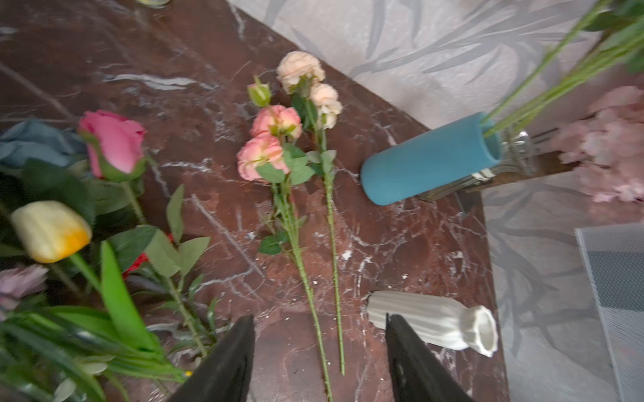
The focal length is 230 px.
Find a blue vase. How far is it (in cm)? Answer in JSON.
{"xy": [448, 152], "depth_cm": 32.2}
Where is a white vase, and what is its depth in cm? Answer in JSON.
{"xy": [450, 325], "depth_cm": 28.4}
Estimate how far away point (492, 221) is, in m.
0.767
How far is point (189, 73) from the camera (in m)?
0.325
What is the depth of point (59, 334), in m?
0.153
